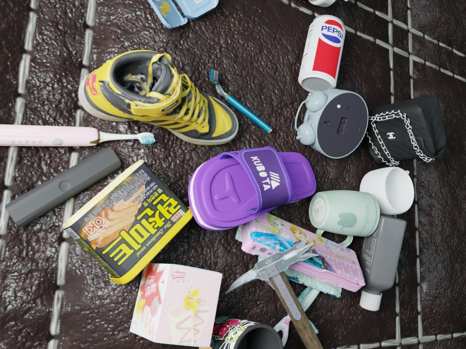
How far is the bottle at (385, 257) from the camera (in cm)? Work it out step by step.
Edges: (388, 215), (369, 310)
Physical size across the view ≈ 17.8 cm
Size in the image = √((388 − 369)² + (310 − 215)²) = 97 px
Focal length ≈ 450 px
Distance from the camera = focal length × physical size ÷ size in the image = 450 × 17.8 ÷ 97 = 82.6 cm
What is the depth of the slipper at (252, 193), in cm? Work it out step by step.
Edges: (190, 207), (307, 159)
Physical size across the view ≈ 19.1 cm
Size in the image = √((307 − 190)² + (207 − 159)²) = 126 px
Distance from the camera = focal length × physical size ÷ size in the image = 450 × 19.1 ÷ 126 = 68.2 cm
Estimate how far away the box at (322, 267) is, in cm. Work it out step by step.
Edges: (238, 226), (364, 281)
Physical size across the view ≈ 22.7 cm
Size in the image = √((364 − 238)² + (281 − 226)²) = 137 px
Distance from the camera = focal length × physical size ÷ size in the image = 450 × 22.7 ÷ 137 = 74.6 cm
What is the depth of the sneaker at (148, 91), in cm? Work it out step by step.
Edges: (79, 84), (239, 126)
Physical size across the view ≈ 22.8 cm
Size in the image = √((239 − 79)² + (126 − 84)²) = 165 px
Distance from the camera = focal length × physical size ÷ size in the image = 450 × 22.8 ÷ 165 = 62.2 cm
